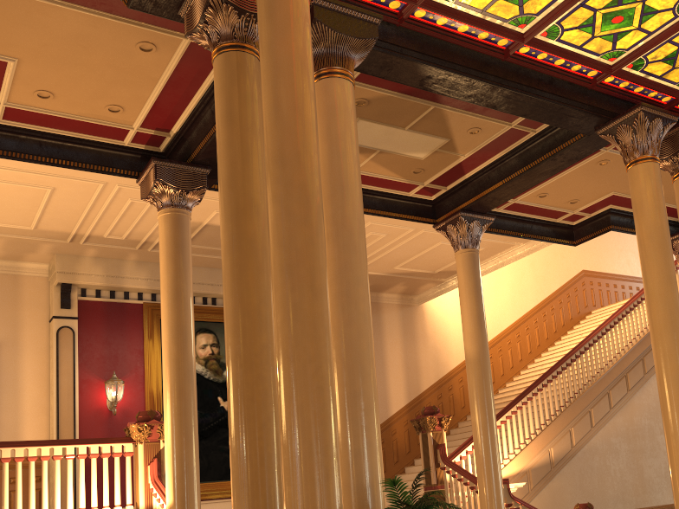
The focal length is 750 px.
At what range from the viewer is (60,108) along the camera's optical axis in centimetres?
832

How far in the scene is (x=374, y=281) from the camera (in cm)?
1536

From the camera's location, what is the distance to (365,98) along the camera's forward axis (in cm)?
842

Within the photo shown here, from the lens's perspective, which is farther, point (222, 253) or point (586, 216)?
point (586, 216)

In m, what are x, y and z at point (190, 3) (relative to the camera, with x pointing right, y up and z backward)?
(-1.14, 1.88, -6.24)

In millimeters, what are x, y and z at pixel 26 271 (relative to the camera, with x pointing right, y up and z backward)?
(-5065, -322, -12931)

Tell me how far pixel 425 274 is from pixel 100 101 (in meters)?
8.29

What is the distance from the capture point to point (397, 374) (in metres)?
15.8

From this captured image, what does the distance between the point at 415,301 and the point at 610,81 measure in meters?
8.87

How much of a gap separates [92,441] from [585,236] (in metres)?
8.24

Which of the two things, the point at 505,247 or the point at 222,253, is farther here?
the point at 505,247

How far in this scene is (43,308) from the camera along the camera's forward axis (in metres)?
12.9

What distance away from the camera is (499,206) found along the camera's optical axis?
11.6 meters

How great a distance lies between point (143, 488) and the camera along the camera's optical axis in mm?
8864

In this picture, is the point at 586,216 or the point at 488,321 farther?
the point at 488,321

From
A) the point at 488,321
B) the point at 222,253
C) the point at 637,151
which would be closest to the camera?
the point at 222,253

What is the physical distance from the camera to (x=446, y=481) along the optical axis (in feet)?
35.4

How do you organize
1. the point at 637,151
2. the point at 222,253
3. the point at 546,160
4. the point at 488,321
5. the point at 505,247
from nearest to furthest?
1. the point at 222,253
2. the point at 637,151
3. the point at 546,160
4. the point at 505,247
5. the point at 488,321

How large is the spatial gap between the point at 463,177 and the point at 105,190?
4.77 meters

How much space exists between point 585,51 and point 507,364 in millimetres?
10785

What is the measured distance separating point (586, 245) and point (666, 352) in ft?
42.4

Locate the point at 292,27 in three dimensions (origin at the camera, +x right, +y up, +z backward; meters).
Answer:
(-0.31, 1.45, -5.20)

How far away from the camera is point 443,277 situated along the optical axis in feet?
50.5
